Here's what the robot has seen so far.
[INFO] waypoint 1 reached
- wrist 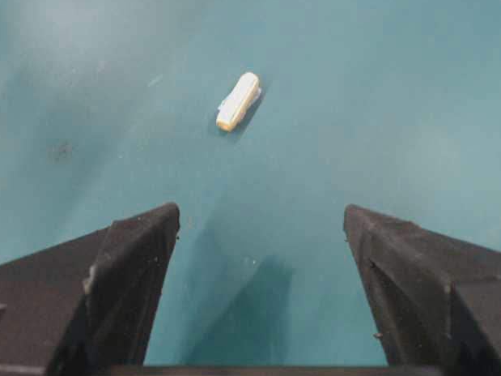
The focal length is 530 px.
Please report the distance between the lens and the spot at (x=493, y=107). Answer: Estimated at 9.4 in.
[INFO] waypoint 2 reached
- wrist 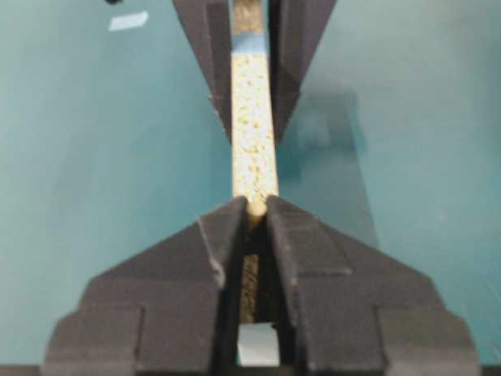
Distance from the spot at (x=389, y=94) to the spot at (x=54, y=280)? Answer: Estimated: 6.7 in.
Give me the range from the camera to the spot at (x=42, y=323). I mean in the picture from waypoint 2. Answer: Roughly 7.9 in from the viewpoint.
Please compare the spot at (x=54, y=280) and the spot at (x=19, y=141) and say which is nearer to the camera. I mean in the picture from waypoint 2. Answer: The spot at (x=54, y=280) is closer.
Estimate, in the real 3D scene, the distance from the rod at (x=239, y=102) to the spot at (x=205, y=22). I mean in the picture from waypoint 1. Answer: 1.7 in
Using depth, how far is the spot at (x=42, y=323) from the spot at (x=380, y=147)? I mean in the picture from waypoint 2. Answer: Approximately 6.1 in.
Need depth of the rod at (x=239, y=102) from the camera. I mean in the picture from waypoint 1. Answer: Approximately 8.4 in.
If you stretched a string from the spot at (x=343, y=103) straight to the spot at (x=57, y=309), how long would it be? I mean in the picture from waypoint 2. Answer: The distance is about 6.0 in.
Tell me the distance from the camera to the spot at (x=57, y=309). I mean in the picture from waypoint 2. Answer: I'd estimate 8.0 in.
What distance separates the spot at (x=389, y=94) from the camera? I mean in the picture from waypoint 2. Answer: Somewhere near 9.7 in.
